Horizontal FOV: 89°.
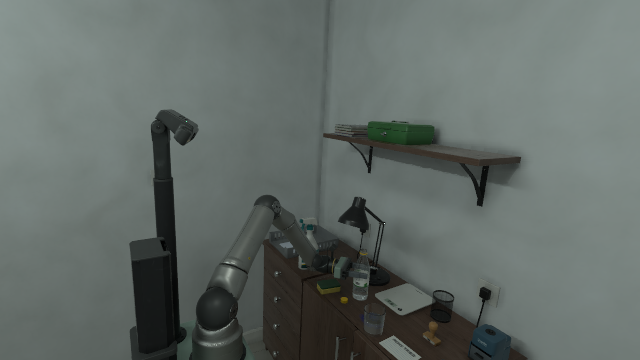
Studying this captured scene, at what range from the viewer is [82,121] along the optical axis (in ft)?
4.903

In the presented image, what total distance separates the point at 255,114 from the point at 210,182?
1.547ft

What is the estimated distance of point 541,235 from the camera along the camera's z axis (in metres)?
1.078

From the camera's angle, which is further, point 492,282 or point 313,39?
point 313,39

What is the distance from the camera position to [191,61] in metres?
1.677

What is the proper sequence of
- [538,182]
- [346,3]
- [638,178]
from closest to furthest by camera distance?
1. [638,178]
2. [538,182]
3. [346,3]

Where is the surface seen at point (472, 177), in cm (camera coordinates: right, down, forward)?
(55.8, -0.9, 119.3)

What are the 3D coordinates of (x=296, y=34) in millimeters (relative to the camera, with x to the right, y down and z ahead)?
(-140, -866, 1940)

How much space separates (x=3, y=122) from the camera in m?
1.358

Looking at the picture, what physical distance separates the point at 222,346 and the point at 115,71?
133.5 cm

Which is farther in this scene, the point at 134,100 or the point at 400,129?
the point at 134,100

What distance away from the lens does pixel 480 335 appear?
1.070 m

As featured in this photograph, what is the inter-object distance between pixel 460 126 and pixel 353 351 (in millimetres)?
953

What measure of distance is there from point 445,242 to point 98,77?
1.724m

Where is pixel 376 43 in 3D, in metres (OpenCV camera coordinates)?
(0.292, -0.705, 1.684)

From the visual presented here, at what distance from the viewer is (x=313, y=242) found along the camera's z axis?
5.427 feet

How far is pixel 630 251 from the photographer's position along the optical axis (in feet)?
2.920

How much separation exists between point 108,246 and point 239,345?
1103 mm

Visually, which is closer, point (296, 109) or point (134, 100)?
point (134, 100)

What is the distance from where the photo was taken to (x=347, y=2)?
6.114 feet

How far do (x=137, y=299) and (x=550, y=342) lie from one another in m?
1.261

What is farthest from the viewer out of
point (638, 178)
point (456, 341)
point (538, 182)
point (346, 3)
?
point (346, 3)

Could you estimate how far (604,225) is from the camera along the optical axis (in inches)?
36.79
